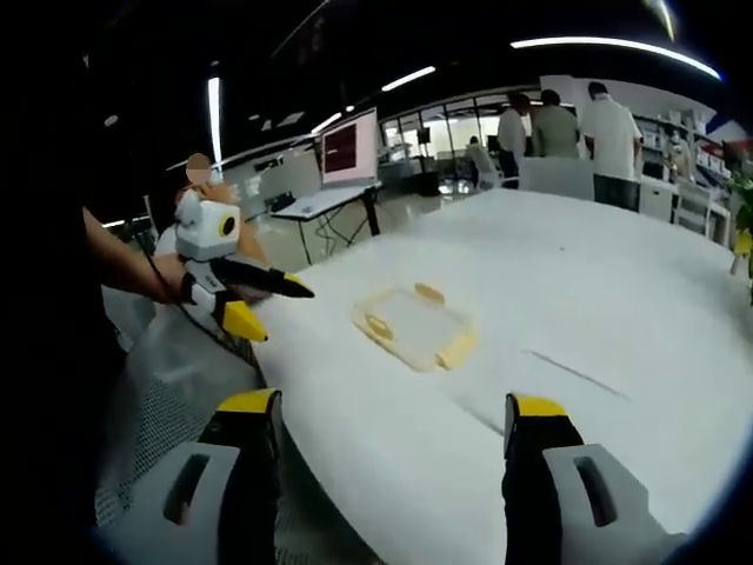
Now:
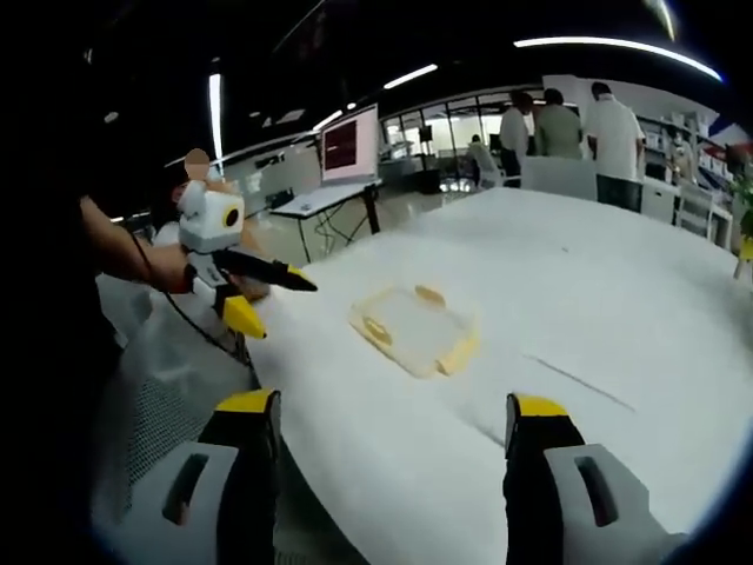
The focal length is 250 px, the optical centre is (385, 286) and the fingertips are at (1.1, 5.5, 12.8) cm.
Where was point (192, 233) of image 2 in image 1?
[189, 242]
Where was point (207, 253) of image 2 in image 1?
[205, 261]
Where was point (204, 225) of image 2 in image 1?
[200, 234]
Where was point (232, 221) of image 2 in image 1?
[228, 230]
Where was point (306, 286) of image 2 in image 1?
[303, 293]
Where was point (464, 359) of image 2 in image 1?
[463, 354]
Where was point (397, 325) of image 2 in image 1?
[397, 323]
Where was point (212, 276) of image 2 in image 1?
[211, 282]
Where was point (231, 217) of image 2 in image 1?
[227, 225]
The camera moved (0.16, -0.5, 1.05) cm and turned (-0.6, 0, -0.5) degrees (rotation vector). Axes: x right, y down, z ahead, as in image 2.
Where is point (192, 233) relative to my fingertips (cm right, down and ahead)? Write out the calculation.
In image 1: (189, 242)
Lens distortion: too large to triangulate
Estimated depth ≈ 21.1 cm
Right of the camera ≈ -21.4 cm
Down from the camera ≈ -5.9 cm
Offset = (right, down, depth) - fingertips = (-21.4, -5.9, 21.1) - (1.1, 5.5, 12.8) = (-22.5, -11.4, 8.3) cm
Would the fingertips close on that exact spot? no
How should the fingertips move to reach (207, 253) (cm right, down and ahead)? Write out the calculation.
In image 1: (205, 261)
Lens distortion: too large to triangulate
Estimated depth ≈ 23.4 cm
Right of the camera ≈ -20.6 cm
Down from the camera ≈ -3.9 cm
Offset = (right, down, depth) - fingertips = (-20.6, -3.9, 23.4) - (1.1, 5.5, 12.8) = (-21.7, -9.4, 10.6) cm
Would the fingertips close on that exact spot? no
